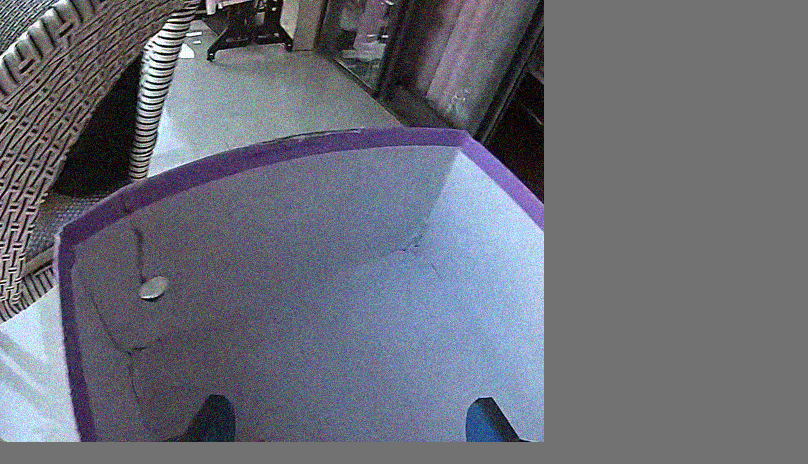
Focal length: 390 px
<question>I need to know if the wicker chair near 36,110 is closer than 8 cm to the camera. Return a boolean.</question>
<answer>False</answer>
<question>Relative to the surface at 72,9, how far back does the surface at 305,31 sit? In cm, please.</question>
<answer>151.9 cm.</answer>
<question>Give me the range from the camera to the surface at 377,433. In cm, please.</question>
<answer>20.2 cm.</answer>
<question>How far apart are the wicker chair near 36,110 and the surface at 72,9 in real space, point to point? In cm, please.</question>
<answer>6.4 cm.</answer>
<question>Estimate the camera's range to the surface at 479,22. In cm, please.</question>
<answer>104.1 cm.</answer>
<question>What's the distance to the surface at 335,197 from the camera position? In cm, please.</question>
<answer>22.3 cm.</answer>
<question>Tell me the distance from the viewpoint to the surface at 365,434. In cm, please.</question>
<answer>20.2 cm.</answer>
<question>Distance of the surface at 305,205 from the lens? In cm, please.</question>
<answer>21.9 cm.</answer>
